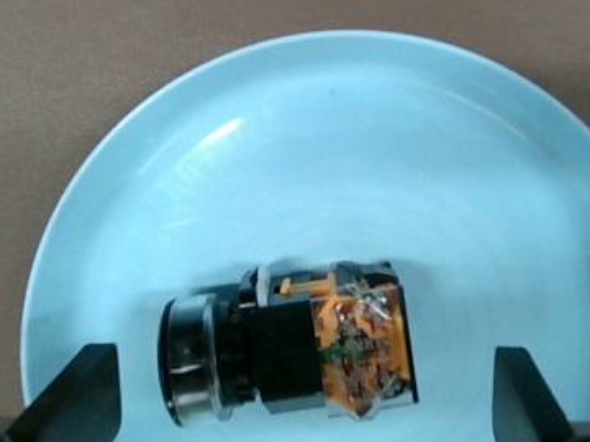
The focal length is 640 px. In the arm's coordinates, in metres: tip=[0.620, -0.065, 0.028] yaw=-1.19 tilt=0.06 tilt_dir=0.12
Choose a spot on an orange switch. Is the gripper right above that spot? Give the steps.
Orange switch: at (310, 341)
Where the gripper would land: (306, 379)
Offset right in the image ≈ 0.002 m
Offset up in the image ≈ 0.010 m
Image right, in the arm's axes = (cos(yaw), sin(yaw)) = (cos(-1.19), sin(-1.19)) = (0.372, -0.928)
Image up, in the arm's axes = (-sin(yaw), cos(yaw)) = (0.928, 0.372)
Move = offset right × image right + offset up × image up = 0.002 × (0.372, -0.928) + 0.010 × (0.928, 0.372) = (0.010, 0.002) m
New position = tip + move = (0.620, -0.065) + (0.010, 0.002) = (0.630, -0.063) m
Length of the move = √(0.010² + 0.002²) = 0.010 m
Lined up (within 0.02 m)? 0.010 < 0.02, so yes
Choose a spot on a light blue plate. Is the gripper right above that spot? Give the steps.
Light blue plate: at (358, 120)
Where the gripper would land: (306, 379)
Offset right in the image ≈ 0.015 m
Offset up in the image ≈ 0.068 m
Image right, in the arm's axes = (cos(yaw), sin(yaw)) = (cos(-1.19), sin(-1.19)) = (0.372, -0.928)
Image up, in the arm's axes = (-sin(yaw), cos(yaw)) = (0.928, 0.372)
Move = offset right × image right + offset up × image up = 0.015 × (0.372, -0.928) + 0.068 × (0.928, 0.372) = (0.069, 0.011) m
New position = tip + move = (0.620, -0.065) + (0.069, 0.011) = (0.689, -0.054) m
Length of the move = √(0.069² + 0.011²) = 0.070 m
Lined up (within 0.02 m)? 0.070 ≥ 0.02, so no
